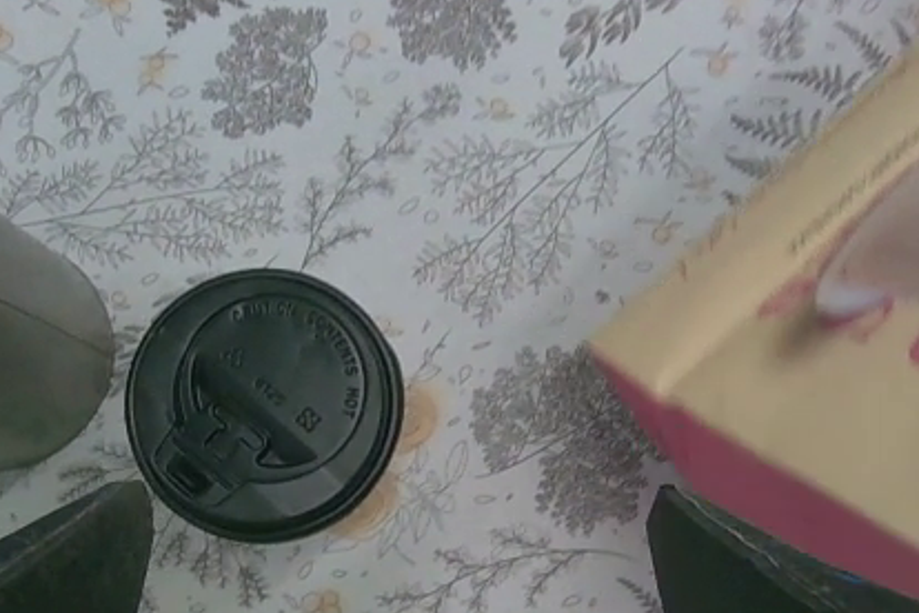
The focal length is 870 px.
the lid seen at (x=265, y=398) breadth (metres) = 0.087
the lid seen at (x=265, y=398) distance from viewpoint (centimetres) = 27.6
